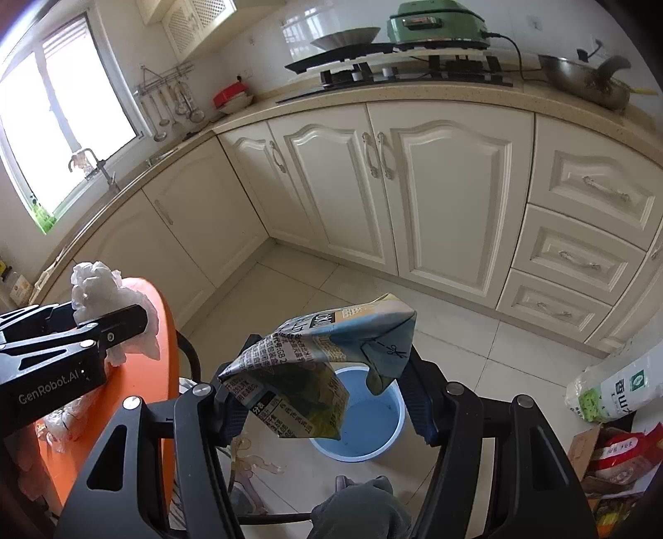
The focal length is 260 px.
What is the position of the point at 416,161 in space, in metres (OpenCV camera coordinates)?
(0.227, -0.275, 0.565)

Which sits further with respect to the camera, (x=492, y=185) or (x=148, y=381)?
(x=492, y=185)

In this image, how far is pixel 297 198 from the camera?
100.0 cm

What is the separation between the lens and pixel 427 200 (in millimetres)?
634

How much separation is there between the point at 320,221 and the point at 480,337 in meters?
0.77

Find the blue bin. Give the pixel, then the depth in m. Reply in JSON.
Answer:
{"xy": [373, 419], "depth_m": 0.676}

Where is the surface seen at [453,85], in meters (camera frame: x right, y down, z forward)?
(0.256, -0.373, 0.359)

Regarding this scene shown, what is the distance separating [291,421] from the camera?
0.08 metres

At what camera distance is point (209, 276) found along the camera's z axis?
1207mm

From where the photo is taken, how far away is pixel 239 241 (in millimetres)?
1285

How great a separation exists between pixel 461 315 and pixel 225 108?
1743 mm

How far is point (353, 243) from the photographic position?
3.325 feet

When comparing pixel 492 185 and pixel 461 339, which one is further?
pixel 461 339

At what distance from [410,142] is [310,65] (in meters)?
0.44

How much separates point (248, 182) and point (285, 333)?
120.2 centimetres

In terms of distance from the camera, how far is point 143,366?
0.718ft

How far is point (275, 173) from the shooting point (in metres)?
0.96

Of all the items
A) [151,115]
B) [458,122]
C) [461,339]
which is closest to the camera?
[458,122]

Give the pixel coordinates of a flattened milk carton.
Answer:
(319, 369)
